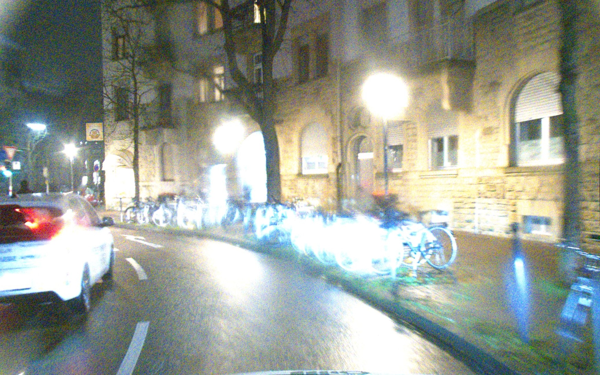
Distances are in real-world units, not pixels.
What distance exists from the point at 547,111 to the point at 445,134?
3735 mm

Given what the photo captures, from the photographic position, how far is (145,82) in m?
29.0

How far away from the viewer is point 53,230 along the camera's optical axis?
571cm

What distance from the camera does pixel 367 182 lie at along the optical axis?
1846cm

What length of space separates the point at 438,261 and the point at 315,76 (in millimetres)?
12658

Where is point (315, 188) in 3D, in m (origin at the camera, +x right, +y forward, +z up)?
(0.41, 20.12, -0.17)

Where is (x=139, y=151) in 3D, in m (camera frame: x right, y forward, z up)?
(-7.99, 24.35, 1.50)

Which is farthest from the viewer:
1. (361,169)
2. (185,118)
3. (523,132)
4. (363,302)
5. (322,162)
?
(185,118)

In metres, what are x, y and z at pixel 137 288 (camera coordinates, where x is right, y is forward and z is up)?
(-2.60, 7.81, -1.54)

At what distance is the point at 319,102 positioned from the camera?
1974cm

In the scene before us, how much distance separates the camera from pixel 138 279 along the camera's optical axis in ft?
29.1

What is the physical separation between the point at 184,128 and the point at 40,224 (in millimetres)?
21784

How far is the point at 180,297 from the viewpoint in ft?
23.4

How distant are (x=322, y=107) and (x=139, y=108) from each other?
965 centimetres

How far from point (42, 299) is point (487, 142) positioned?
10800 millimetres

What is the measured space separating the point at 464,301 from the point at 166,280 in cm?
482

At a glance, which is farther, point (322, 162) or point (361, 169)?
point (322, 162)

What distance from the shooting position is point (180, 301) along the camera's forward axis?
23.1 ft

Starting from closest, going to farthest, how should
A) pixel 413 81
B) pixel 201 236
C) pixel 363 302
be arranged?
pixel 363 302
pixel 413 81
pixel 201 236

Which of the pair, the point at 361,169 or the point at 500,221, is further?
the point at 361,169

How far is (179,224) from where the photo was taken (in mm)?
18127

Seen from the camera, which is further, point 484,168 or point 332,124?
point 332,124

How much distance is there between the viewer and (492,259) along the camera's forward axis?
921cm
